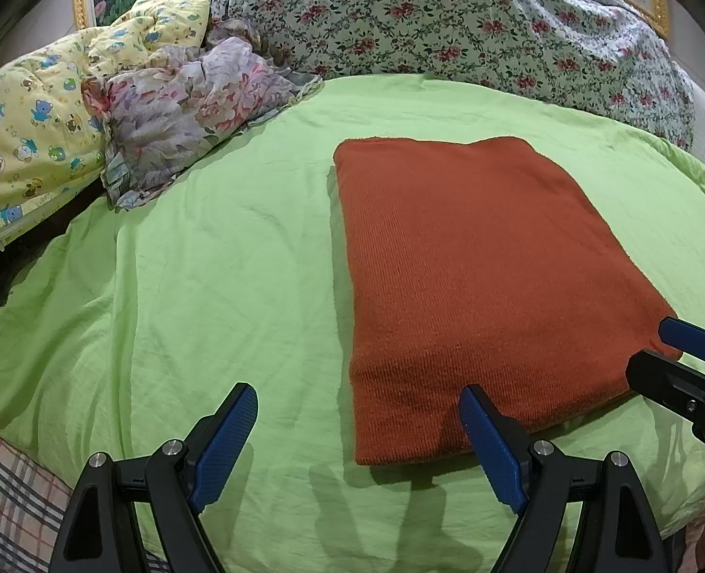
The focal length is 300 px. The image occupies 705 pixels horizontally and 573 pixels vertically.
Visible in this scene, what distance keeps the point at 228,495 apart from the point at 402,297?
0.500ft

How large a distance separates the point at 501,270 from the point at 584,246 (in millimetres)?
91

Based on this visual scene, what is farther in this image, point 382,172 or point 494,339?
point 382,172

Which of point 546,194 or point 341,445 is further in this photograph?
point 546,194

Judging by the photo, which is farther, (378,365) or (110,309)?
(110,309)

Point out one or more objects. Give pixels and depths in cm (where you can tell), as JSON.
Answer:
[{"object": "rust-orange knit garment", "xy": [469, 281], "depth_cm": 16.7}, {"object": "green bedsheet", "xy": [210, 281], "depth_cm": 23.1}, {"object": "plaid cloth", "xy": [14, 502]}, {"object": "yellow cartoon-print quilt", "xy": [33, 128]}, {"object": "floral bedcover", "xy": [483, 37]}, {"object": "crumpled floral cloth", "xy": [181, 123], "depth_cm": 35.8}]

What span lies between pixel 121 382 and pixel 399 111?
53.9cm

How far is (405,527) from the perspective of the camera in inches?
4.42

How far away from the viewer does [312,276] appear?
8.81 inches

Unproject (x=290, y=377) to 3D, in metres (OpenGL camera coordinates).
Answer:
(-0.038, -0.055, -0.172)

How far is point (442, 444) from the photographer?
0.389 ft

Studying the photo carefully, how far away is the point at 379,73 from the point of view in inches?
20.26

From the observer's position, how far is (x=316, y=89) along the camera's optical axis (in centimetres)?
50.3

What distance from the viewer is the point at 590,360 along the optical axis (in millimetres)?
127

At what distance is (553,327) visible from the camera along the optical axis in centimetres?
14.2

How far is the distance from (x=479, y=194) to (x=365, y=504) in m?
0.238

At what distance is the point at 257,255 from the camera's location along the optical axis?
246 millimetres

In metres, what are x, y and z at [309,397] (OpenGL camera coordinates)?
(-0.025, -0.064, -0.164)
